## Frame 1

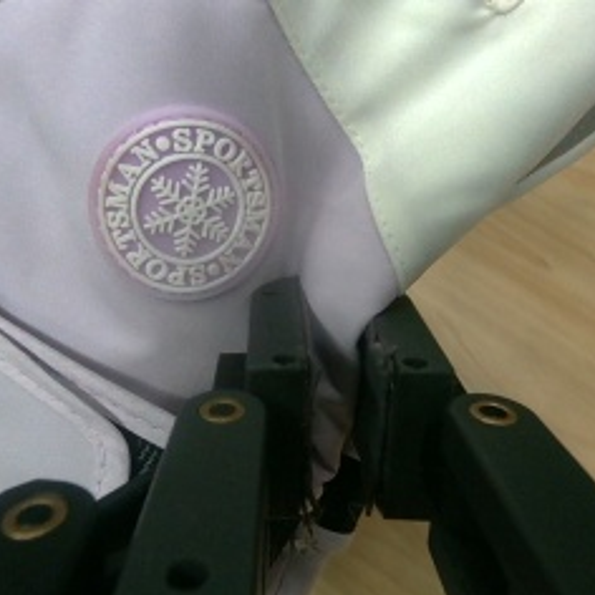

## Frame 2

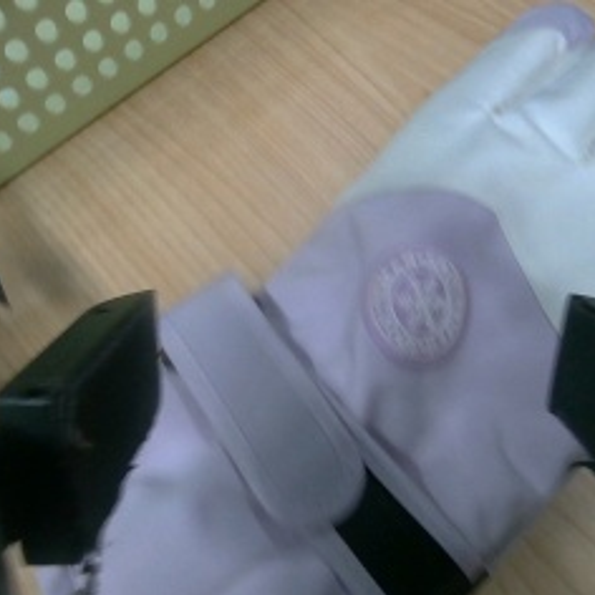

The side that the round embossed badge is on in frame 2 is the right.
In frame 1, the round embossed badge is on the left.
